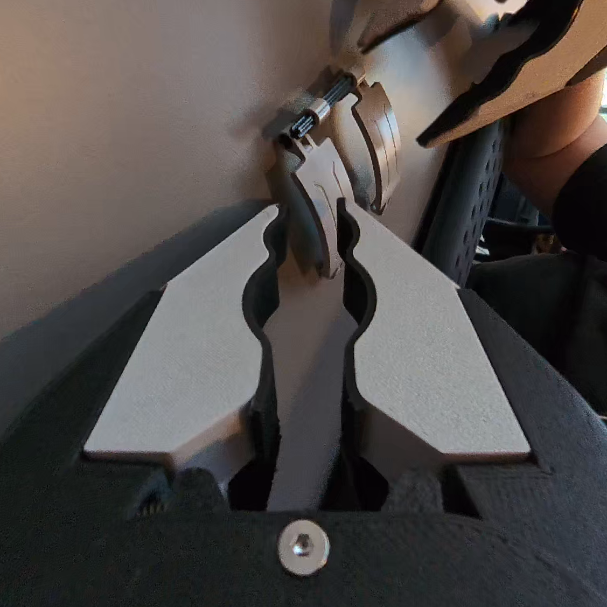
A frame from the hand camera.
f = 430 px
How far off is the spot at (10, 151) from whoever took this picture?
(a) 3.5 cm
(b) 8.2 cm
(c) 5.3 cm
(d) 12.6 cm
b
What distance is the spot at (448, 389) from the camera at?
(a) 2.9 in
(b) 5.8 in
a
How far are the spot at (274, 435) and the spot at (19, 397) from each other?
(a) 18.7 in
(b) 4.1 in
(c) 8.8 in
b
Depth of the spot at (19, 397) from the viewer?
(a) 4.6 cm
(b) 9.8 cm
b
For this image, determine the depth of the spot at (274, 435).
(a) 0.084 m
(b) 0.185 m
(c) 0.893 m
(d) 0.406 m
b
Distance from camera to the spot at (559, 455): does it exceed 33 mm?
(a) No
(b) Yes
b
